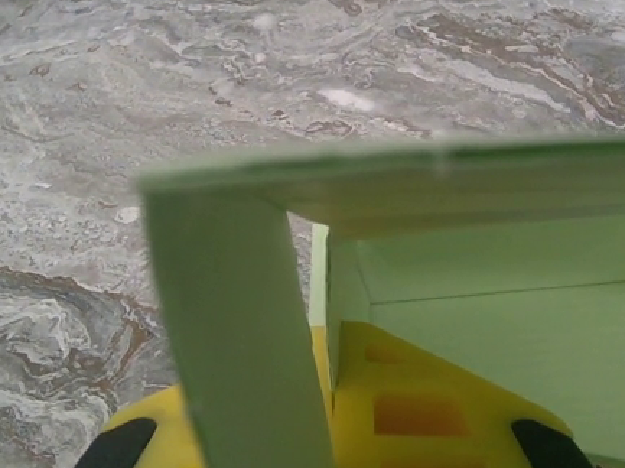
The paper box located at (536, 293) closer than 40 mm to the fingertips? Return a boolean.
false

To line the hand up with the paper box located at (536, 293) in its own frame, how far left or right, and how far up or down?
right by 58 mm; down by 34 mm

